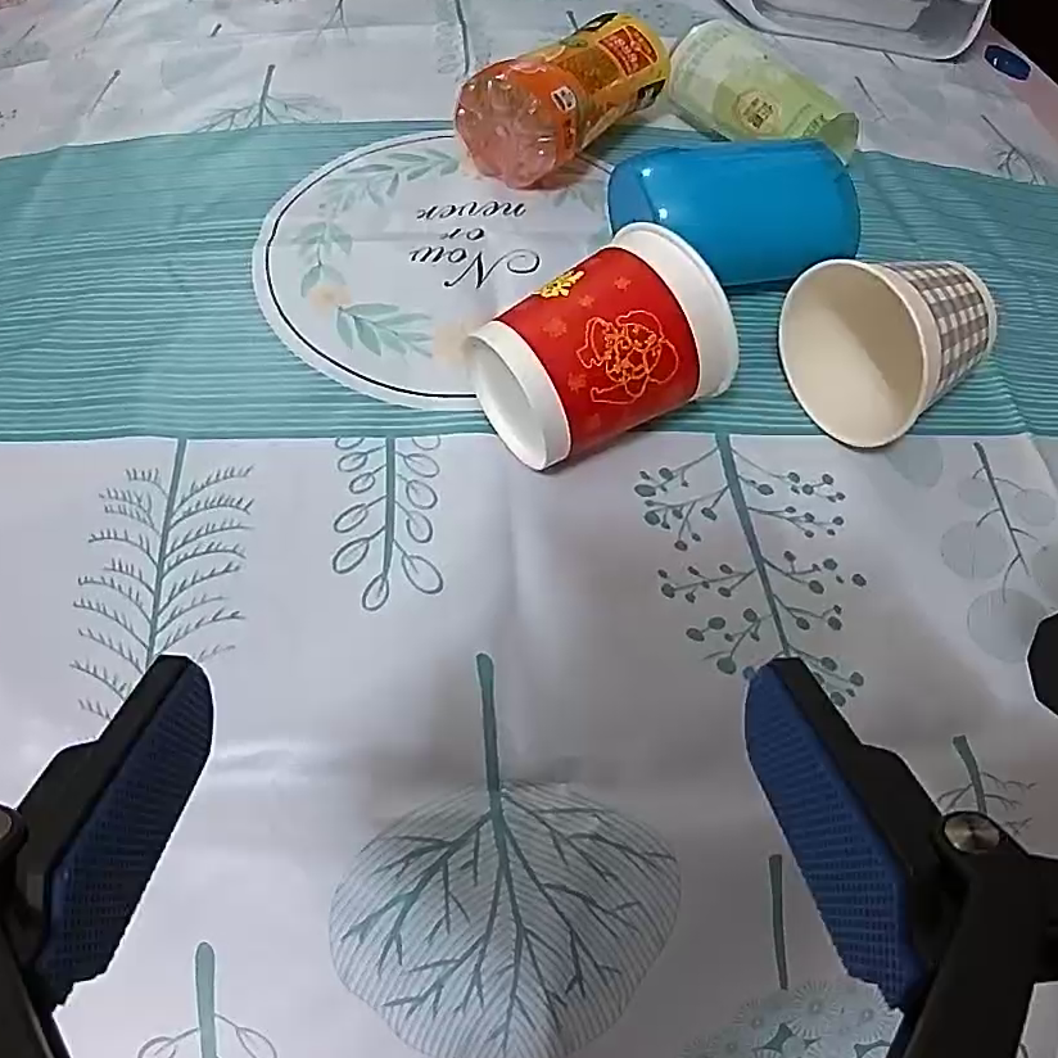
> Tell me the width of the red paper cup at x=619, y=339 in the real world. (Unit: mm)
Close to 57 millimetres.
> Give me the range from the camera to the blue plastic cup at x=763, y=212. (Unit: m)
0.306 metres or so.
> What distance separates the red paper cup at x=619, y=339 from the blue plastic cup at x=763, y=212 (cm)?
Around 11.6 centimetres.
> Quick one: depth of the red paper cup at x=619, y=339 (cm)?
Approximately 24.9 centimetres.
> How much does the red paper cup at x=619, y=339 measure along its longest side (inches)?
My estimate is 3.8 inches.
